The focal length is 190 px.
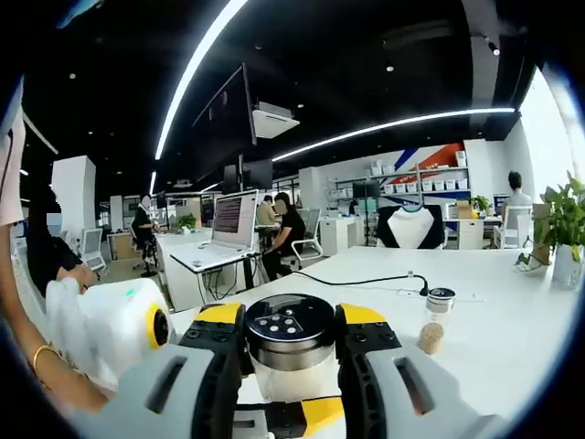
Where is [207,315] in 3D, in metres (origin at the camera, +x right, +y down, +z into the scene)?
(-0.042, 0.049, 0.083)

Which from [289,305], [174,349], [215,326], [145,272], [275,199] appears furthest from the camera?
[145,272]

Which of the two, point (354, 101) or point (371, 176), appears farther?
point (371, 176)

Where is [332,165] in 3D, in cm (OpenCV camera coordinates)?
(134.7, -168.0, 588.4)

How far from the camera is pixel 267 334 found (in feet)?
0.266

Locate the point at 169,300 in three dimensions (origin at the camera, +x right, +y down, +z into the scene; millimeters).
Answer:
(-1489, 1011, 1891)

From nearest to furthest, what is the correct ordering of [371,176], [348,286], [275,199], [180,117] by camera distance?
[348,286]
[275,199]
[180,117]
[371,176]

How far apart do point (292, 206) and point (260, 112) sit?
1.569 meters

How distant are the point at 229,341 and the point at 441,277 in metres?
0.730

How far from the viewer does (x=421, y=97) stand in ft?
7.557

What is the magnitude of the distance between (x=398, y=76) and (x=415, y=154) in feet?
9.342

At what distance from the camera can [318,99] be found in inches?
110.18

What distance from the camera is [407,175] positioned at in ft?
13.943

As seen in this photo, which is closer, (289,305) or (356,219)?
(289,305)

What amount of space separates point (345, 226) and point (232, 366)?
12.160 feet

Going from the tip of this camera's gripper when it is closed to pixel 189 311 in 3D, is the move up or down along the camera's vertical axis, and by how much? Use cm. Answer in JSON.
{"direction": "down", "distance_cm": 21.7}

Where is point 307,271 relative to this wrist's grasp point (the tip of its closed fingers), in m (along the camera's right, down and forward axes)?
(0.065, 0.172, 0.687)

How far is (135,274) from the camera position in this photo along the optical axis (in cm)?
271.1

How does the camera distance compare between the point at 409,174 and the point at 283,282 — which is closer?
the point at 283,282

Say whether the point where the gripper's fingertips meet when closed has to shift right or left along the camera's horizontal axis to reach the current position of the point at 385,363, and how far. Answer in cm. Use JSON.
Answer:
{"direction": "right", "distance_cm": 2.1}

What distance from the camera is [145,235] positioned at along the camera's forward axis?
2.890 meters

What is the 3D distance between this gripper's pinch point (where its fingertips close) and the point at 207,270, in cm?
53.8

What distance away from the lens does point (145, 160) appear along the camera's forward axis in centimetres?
401.0

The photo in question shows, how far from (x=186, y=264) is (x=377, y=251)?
0.949m

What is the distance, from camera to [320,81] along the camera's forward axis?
2315mm

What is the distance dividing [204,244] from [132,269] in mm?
3746

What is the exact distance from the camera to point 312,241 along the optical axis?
2.181 m
